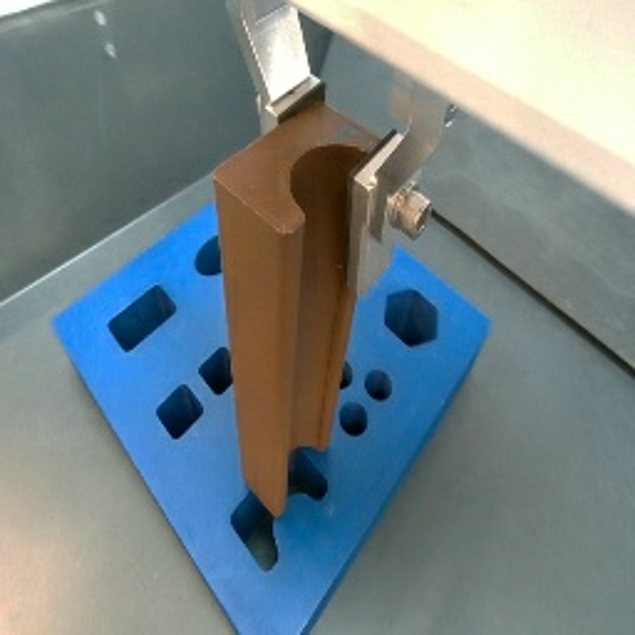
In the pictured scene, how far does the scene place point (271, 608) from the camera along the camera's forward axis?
0.629 ft

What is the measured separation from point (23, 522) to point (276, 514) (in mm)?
179

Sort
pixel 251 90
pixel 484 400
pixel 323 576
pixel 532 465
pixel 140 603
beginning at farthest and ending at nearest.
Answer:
pixel 251 90, pixel 484 400, pixel 532 465, pixel 140 603, pixel 323 576

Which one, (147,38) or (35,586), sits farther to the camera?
(147,38)

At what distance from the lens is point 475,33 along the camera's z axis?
0.224 ft

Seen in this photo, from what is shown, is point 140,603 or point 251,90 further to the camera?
point 251,90

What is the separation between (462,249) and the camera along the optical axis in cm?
39.9

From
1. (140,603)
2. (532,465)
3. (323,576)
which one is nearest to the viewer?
(323,576)

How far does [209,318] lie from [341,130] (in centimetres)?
18.1

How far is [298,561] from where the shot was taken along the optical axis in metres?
0.203

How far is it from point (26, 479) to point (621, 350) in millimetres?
476

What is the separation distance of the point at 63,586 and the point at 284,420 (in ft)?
0.614

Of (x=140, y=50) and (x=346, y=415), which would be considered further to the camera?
(x=140, y=50)

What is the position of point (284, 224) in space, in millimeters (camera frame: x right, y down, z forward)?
(-7, -18, 103)

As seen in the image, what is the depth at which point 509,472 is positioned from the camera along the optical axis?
284 mm

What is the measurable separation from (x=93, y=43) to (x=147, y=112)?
0.199 feet

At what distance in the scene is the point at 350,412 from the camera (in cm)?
25.5

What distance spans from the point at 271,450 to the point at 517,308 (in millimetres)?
291

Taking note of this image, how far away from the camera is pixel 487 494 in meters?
0.275

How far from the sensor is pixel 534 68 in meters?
0.063

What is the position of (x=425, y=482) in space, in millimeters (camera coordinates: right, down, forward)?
(83, 89, 278)

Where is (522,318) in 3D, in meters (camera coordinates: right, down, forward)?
(0.197, 0.001, 0.357)

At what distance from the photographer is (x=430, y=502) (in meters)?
0.271
